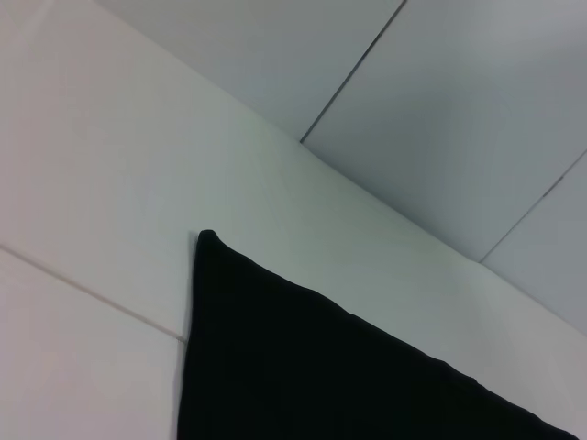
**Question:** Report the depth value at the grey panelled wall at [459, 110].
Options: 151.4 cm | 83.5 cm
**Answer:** 83.5 cm

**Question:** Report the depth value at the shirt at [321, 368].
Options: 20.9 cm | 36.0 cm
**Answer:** 36.0 cm

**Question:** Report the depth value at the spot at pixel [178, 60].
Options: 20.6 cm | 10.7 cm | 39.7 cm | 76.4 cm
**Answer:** 76.4 cm

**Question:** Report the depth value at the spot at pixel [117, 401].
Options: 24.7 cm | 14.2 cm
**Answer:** 24.7 cm

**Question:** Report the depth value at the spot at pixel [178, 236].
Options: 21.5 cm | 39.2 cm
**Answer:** 39.2 cm

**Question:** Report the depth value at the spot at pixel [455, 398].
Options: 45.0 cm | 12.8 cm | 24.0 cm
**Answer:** 45.0 cm

